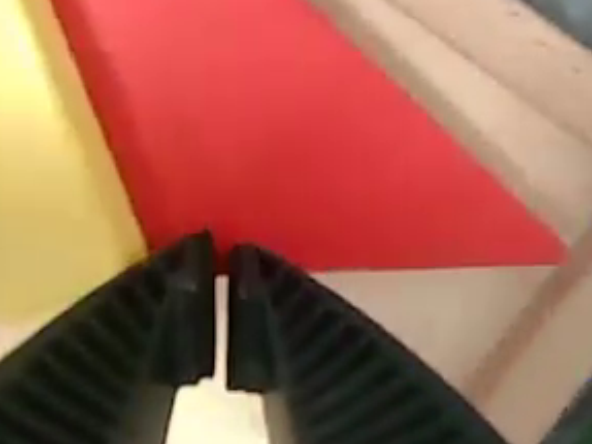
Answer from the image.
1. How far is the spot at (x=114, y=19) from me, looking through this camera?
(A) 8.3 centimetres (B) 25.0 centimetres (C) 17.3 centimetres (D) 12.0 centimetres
D
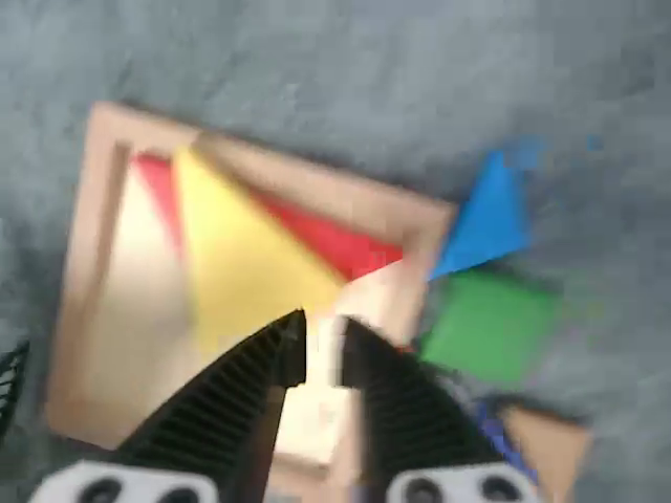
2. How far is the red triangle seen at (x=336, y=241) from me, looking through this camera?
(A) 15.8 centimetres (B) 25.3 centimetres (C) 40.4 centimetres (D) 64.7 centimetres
A
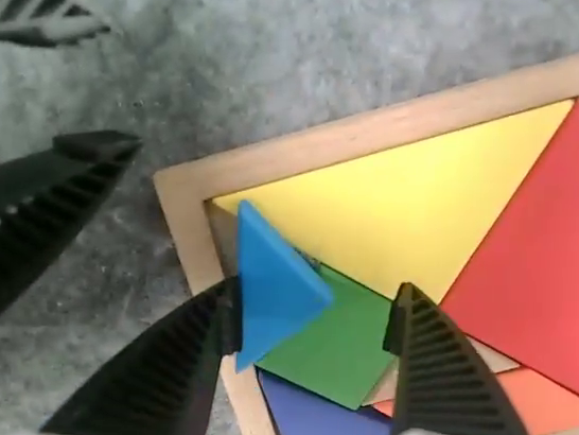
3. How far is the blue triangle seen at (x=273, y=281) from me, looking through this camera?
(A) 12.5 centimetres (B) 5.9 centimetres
A
